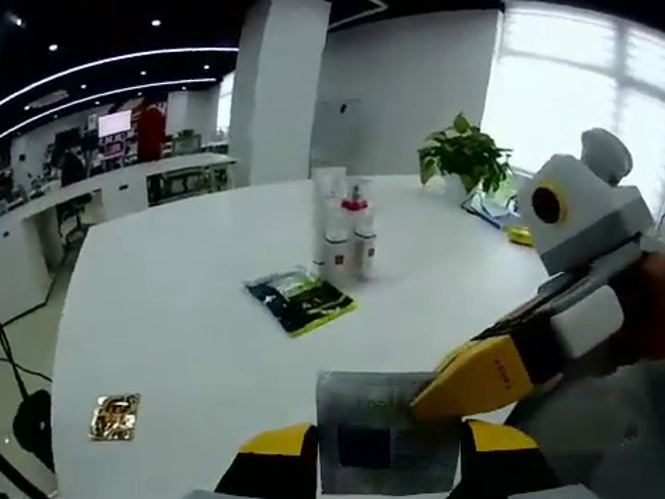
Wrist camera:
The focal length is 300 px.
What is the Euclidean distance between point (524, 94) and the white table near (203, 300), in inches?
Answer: 106.6 in
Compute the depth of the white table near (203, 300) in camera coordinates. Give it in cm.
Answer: 43.8 cm
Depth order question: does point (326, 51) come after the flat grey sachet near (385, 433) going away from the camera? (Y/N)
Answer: Y
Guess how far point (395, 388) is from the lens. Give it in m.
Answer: 0.106 m
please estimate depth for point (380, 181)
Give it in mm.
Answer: 1441 mm
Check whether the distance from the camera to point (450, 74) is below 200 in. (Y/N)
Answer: Y
